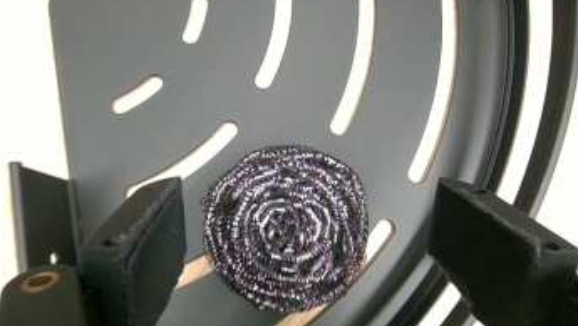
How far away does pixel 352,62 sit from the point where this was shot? ~18 centimetres
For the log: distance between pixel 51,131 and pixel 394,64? ~16 centimetres
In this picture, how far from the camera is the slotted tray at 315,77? ~17 centimetres
